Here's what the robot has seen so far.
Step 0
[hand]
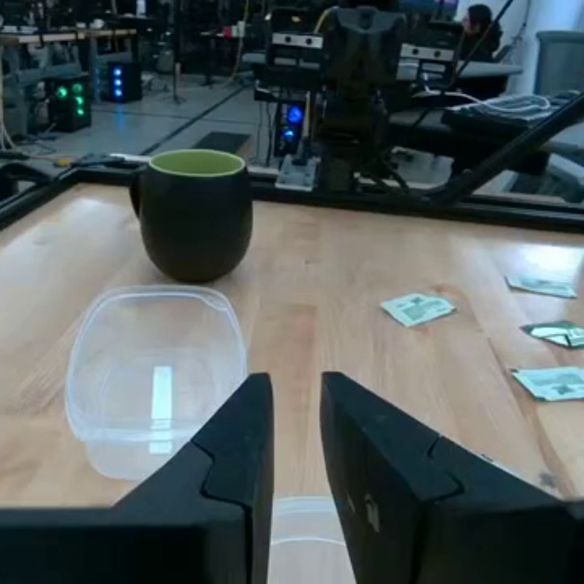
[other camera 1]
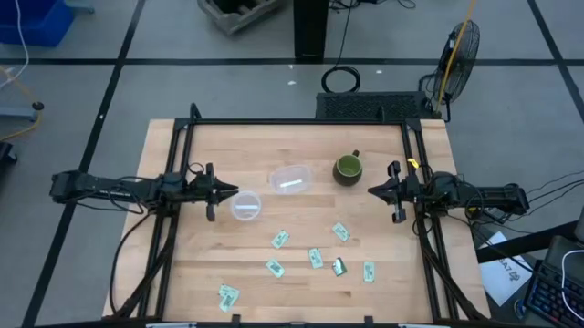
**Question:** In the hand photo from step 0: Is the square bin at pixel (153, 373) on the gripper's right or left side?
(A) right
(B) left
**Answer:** (B) left

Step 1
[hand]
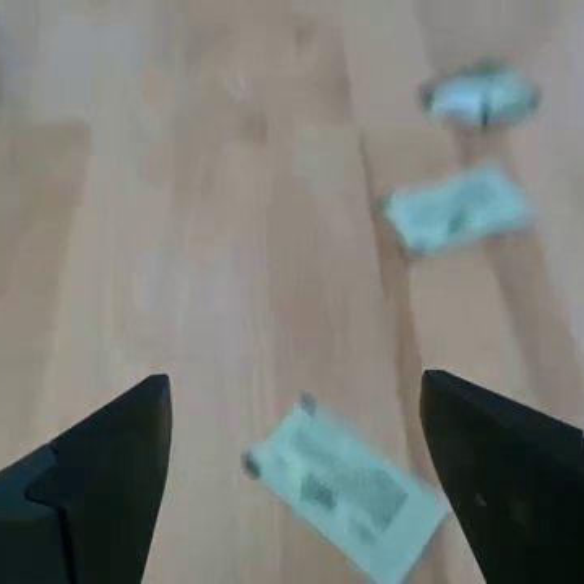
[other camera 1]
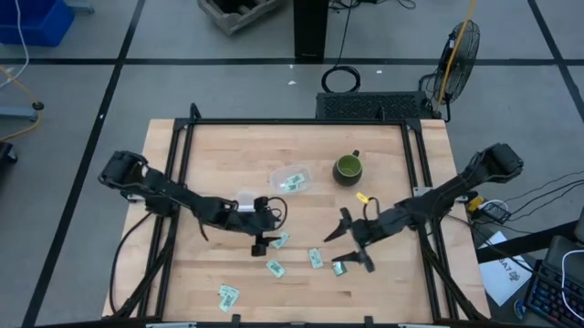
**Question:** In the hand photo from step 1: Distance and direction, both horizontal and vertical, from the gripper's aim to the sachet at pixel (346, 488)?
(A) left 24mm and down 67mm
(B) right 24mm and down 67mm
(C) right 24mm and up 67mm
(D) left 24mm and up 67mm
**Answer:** (B) right 24mm and down 67mm

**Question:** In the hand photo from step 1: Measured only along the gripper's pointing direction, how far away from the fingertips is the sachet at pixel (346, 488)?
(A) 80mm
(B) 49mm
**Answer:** (B) 49mm

